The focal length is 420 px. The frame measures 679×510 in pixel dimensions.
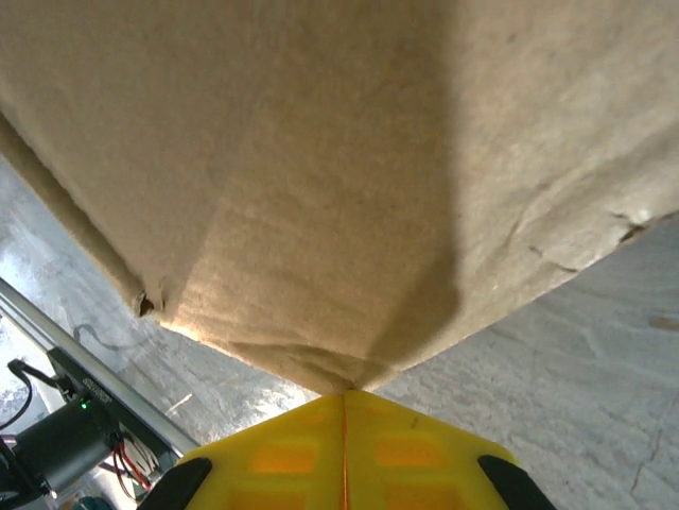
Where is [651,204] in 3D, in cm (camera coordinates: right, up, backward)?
(5.2, 0.8, -6.8)

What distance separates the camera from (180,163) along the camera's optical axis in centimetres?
9.2

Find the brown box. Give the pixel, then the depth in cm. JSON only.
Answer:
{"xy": [319, 159], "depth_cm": 8.4}

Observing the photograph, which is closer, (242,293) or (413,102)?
(413,102)

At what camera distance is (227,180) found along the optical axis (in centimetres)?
9.1

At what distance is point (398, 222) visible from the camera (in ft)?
0.28

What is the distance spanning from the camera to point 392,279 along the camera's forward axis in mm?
90

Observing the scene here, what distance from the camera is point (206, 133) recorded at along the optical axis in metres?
0.09

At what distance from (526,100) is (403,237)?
3.3cm

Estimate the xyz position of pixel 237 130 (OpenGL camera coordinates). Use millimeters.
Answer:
(-21, 26, -86)

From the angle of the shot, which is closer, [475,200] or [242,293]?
[475,200]

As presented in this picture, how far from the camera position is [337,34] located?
0.234 feet

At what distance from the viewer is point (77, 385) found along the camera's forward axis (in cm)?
38.6

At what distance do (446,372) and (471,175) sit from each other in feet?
0.19

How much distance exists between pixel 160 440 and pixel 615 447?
326 mm

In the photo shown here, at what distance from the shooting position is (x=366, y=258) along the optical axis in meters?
0.09

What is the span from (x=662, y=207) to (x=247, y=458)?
0.08 m
